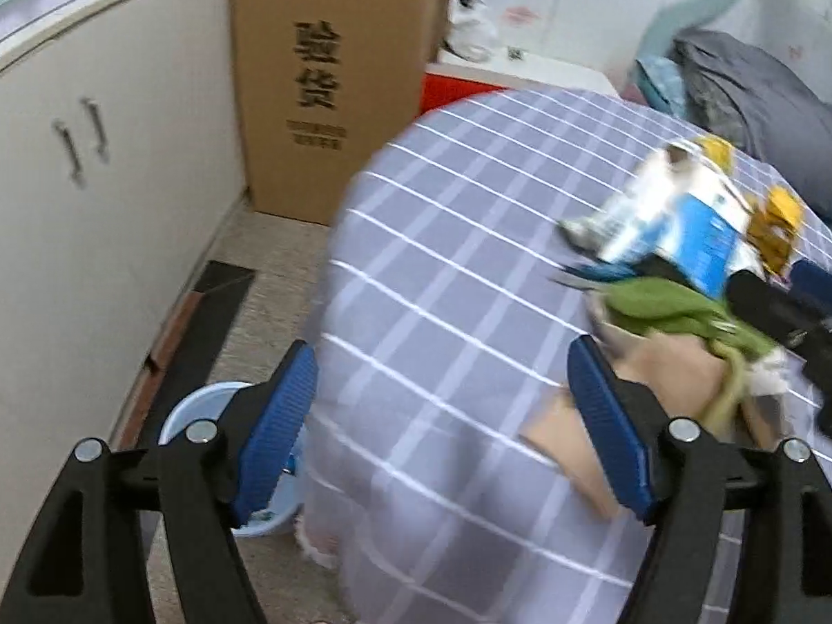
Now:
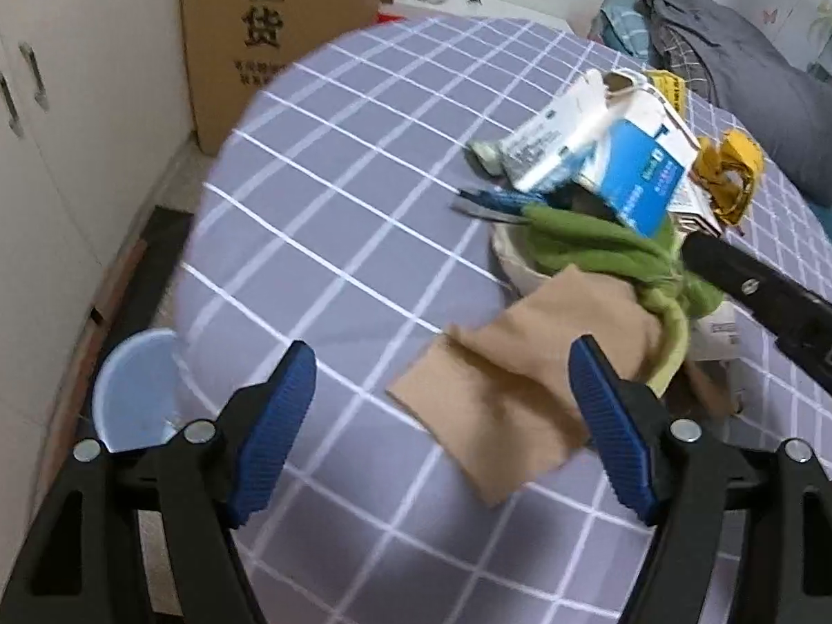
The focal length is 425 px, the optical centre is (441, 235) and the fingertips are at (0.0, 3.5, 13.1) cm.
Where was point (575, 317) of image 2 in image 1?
[660, 368]
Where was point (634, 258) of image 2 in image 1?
[702, 314]
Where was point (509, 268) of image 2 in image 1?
[605, 329]
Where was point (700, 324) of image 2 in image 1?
[756, 365]
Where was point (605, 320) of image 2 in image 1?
[681, 369]
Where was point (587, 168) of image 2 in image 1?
[661, 240]
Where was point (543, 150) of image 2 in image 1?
[621, 223]
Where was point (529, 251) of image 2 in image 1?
[620, 314]
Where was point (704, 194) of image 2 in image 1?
[754, 251]
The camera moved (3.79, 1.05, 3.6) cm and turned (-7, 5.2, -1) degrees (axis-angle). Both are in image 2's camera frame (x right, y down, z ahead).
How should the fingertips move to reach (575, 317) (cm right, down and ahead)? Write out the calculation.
Match in image 1: (660, 368)
Lens distortion: too large to triangulate
Depth ~ 14.2 cm
Right of the camera ~ 4.7 cm
Down from the camera ~ 2.9 cm
Offset = (right, down, depth) - fingertips = (4.7, 2.9, 14.2) - (0.0, 3.5, 13.1) = (4.7, -0.6, 1.1) cm
Would the fingertips close on that exact spot? maybe
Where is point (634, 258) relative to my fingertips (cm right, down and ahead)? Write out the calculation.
Match in image 1: (702, 314)
Lens distortion: too large to triangulate
Depth ~ 15.9 cm
Right of the camera ~ 7.8 cm
Down from the camera ~ 0.9 cm
Offset = (right, down, depth) - fingertips = (7.8, 0.9, 15.9) - (0.0, 3.5, 13.1) = (7.8, -2.6, 2.8) cm
Would the fingertips close on that exact spot? no
